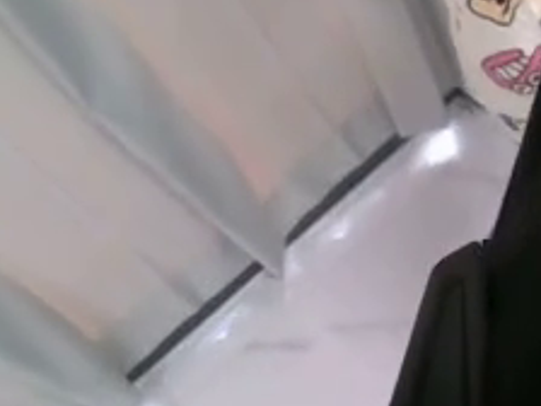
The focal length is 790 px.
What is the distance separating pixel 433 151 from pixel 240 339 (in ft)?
1.75

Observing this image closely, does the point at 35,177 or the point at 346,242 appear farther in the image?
the point at 346,242

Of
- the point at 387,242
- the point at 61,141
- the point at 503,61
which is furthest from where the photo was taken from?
the point at 387,242

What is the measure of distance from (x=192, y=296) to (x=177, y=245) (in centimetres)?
11.7

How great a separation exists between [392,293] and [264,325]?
10.13 inches

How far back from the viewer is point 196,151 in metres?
1.40

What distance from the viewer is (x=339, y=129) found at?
5.050 ft

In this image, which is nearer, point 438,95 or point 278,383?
point 278,383

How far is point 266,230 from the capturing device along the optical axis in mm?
1521

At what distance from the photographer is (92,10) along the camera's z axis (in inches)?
49.37

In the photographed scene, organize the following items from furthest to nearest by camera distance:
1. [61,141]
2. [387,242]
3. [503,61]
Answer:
[387,242], [61,141], [503,61]

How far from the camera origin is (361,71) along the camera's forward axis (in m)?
1.50

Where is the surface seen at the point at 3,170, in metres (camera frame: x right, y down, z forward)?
(-0.394, -0.044, 1.298)

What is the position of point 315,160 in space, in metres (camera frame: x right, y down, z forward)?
(0.093, -0.079, 1.546)

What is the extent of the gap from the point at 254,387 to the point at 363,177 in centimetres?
47.1

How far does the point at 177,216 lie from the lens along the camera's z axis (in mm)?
1468

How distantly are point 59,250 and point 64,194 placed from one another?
0.10m

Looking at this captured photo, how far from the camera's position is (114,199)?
55.12 inches

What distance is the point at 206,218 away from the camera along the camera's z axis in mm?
1490

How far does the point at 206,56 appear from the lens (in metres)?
1.37

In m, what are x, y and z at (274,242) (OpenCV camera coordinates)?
(0.014, 0.079, 1.528)

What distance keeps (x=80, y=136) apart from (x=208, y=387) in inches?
19.40

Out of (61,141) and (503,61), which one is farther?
(61,141)
